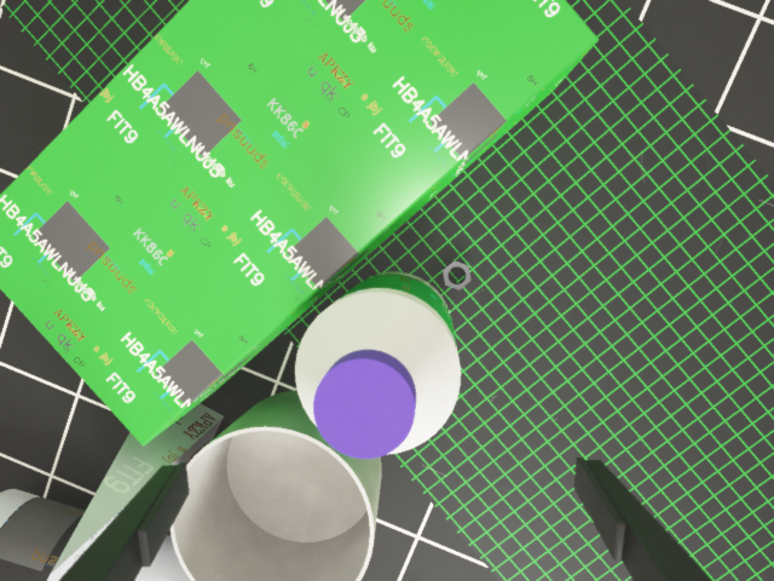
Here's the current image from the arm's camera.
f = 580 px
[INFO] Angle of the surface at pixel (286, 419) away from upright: 2°
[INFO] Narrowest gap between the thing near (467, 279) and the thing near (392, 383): 0.5cm
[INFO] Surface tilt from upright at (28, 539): 40°
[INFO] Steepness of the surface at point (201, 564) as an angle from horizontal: 88°
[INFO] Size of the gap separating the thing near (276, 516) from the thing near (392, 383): 1.5cm
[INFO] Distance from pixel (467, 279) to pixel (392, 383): 12.6cm
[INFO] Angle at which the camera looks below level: 82°
